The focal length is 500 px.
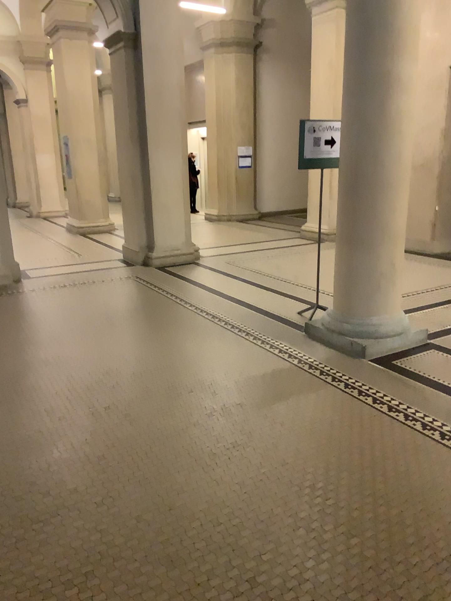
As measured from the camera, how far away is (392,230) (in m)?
3.82

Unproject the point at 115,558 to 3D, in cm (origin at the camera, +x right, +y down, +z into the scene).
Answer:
(-43, 104, 196)

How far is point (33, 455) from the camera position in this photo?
2.67 meters

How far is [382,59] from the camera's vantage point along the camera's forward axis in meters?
3.52

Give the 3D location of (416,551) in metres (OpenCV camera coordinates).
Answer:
(0.76, 1.02, 1.97)

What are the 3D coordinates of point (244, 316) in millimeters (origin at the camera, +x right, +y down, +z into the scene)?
(188, 219, 4734)

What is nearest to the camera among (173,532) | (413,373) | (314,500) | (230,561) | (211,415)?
(230,561)

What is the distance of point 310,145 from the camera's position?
4.31 m

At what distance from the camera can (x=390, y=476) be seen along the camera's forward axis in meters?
2.43

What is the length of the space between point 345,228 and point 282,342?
3.52ft

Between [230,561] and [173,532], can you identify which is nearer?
[230,561]

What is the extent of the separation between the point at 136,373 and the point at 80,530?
159 cm

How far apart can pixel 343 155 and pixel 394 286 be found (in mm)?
1113

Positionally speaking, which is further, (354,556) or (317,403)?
(317,403)

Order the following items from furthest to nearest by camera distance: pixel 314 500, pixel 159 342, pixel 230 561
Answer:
pixel 159 342
pixel 314 500
pixel 230 561

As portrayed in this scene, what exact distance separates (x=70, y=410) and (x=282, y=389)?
4.53ft

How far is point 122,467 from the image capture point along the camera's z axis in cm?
255

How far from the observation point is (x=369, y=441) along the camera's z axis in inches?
107

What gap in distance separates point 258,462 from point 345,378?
3.88 ft

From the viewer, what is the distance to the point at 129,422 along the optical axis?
117 inches

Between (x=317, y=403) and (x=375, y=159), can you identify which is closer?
(x=317, y=403)

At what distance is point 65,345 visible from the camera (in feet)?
13.8

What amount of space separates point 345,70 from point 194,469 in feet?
9.78
